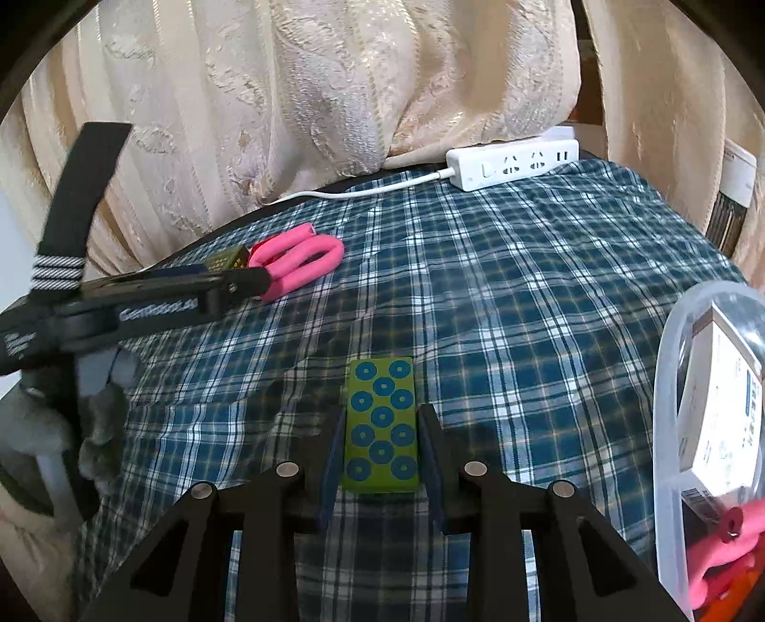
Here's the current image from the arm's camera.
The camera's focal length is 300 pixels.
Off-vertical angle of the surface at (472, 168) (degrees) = 3
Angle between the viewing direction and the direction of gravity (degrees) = 48
